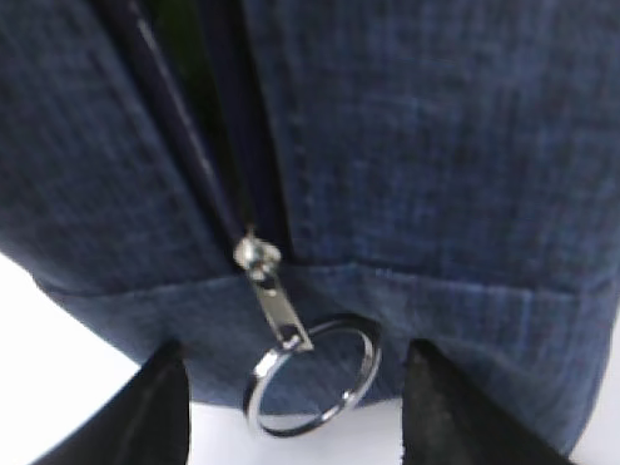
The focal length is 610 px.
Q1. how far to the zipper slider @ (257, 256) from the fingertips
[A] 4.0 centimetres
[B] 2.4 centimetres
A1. A

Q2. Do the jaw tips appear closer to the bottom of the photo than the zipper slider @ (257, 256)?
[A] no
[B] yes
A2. B

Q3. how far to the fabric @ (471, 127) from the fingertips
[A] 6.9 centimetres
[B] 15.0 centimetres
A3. A

